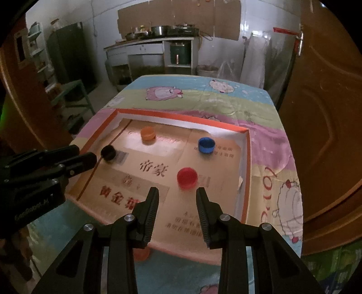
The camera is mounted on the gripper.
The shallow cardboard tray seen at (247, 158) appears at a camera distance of 0.212 m.
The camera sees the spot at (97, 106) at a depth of 1.654 m.
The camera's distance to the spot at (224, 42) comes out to 1.322 m.
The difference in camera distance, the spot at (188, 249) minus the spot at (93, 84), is -1.964 m.
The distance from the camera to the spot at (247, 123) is 0.301 m.
